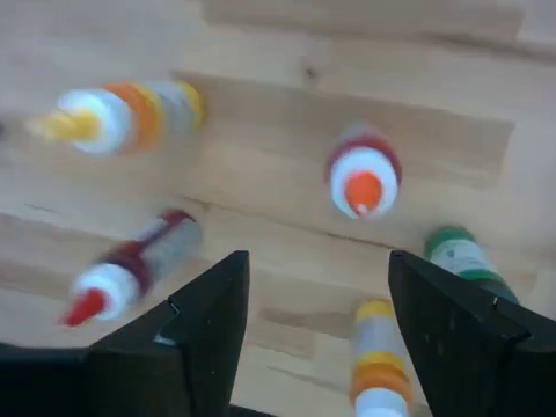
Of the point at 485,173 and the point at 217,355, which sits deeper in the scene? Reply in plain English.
It's the point at 485,173.
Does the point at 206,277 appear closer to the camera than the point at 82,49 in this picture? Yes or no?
yes
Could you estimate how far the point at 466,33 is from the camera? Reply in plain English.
It's 0.209 m away.
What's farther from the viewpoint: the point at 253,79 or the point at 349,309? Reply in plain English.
The point at 349,309, it's more distant.
